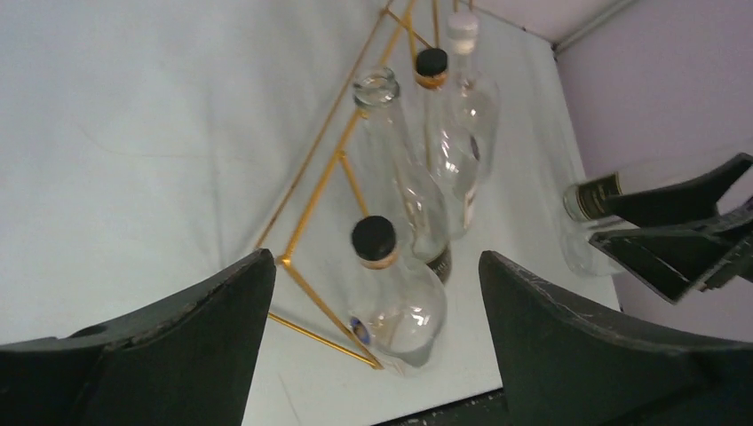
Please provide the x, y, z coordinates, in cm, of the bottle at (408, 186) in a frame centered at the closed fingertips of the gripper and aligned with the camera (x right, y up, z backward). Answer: (2.7, 4.0, -16.6)
